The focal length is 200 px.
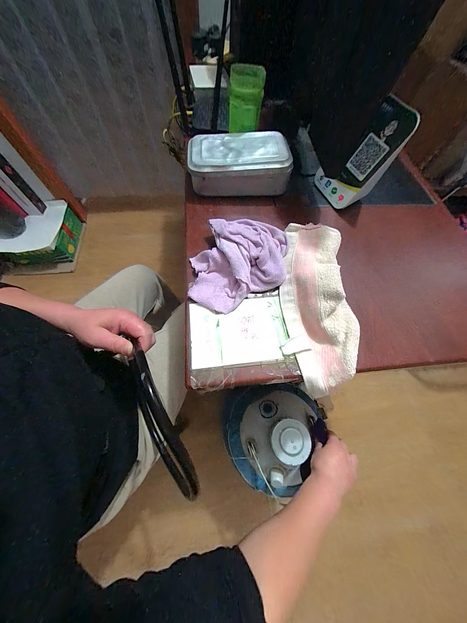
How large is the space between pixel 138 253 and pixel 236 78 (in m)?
1.06

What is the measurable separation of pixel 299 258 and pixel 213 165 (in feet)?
0.77

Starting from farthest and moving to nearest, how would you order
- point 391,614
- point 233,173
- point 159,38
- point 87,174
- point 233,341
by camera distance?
1. point 87,174
2. point 391,614
3. point 159,38
4. point 233,173
5. point 233,341

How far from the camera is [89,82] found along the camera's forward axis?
72.8cm

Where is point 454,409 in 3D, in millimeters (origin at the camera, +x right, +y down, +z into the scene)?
(1003, 447, 894)

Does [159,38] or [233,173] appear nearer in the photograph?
[233,173]

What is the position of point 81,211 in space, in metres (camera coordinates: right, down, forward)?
(-0.895, -0.591, 1.162)

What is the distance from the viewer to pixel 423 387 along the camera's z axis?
923 mm

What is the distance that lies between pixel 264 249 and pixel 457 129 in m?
0.93

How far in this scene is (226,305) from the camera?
310 millimetres

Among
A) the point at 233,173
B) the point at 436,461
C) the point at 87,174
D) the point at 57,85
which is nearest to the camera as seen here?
the point at 233,173

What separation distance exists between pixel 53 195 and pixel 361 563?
6.866 feet

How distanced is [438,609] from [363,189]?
1339 mm

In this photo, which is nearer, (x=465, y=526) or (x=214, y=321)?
(x=214, y=321)

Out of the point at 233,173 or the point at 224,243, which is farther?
the point at 233,173

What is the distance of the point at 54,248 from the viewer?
1.00m

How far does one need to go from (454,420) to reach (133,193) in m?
2.01

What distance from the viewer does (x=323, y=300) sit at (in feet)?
0.93

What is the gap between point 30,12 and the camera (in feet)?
1.94

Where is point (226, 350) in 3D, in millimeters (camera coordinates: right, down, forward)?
(-10, 57, 285)

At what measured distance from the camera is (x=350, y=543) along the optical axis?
0.72 m

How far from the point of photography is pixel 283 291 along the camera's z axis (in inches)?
12.69

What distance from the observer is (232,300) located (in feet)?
1.04
